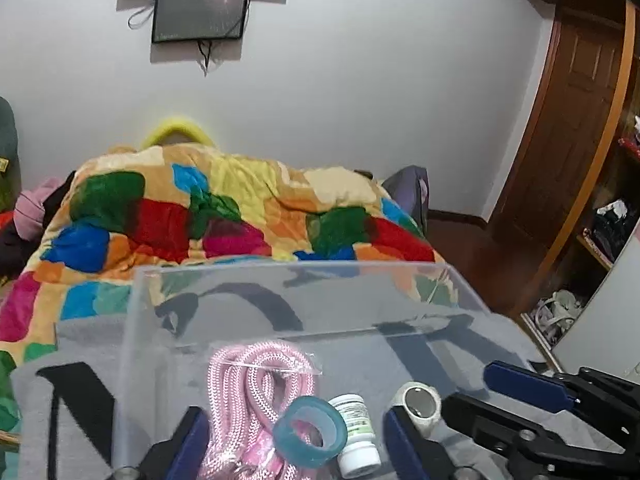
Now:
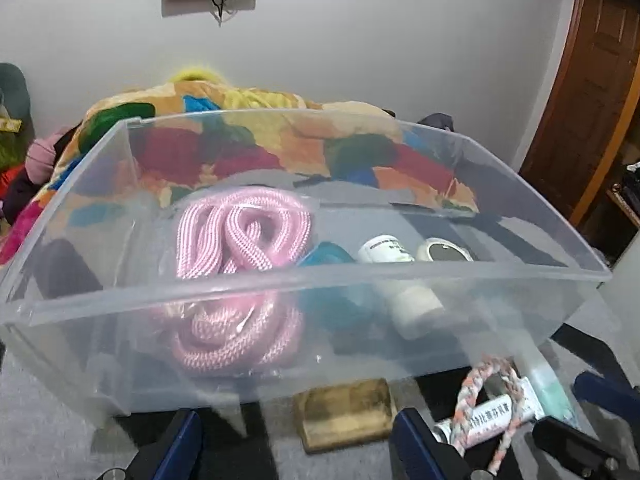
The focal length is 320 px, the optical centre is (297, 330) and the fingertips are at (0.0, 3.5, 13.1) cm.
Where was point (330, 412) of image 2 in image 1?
out of view
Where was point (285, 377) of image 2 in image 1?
out of view
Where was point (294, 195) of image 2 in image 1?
[299, 347]
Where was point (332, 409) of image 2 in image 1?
out of view
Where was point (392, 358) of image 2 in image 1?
out of view
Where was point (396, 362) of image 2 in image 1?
out of view
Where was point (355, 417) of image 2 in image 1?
out of view
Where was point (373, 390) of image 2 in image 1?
out of view
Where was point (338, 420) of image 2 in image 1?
out of view
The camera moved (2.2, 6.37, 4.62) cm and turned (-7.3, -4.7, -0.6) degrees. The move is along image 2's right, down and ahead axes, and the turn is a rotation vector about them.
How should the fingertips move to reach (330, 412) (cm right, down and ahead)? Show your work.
Match in image 1: out of view, so can't triangulate
Depth ≈ 12.1 cm
Right of the camera = (x - centre x) * depth / focal length = (330 - 297) * 12.1 / 320 = 1.2 cm
Down from the camera = (y - centre y) * depth / focal length = (412 - 330) * 12.1 / 320 = 3.1 cm
From the fingertips = (right, down, depth) - fingertips = (1.2, 3.1, 12.1) - (0.0, 3.5, 13.1) = (1.2, -0.4, -1.0) cm
If I closed now, would that point be between the fingertips? yes
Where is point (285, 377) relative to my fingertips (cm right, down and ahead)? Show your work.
Match in image 1: out of view, so can't triangulate
Depth ≈ 11.6 cm
Right of the camera = (x - centre x) * depth / focal length = (285 - 297) * 11.6 / 320 = -0.4 cm
Down from the camera = (y - centre y) * depth / focal length = (377 - 330) * 11.6 / 320 = 1.7 cm
From the fingertips = (right, down, depth) - fingertips = (-0.4, 1.7, 11.6) - (0.0, 3.5, 13.1) = (-0.4, -1.8, -1.5) cm
If I closed now, would that point be between the fingertips? no
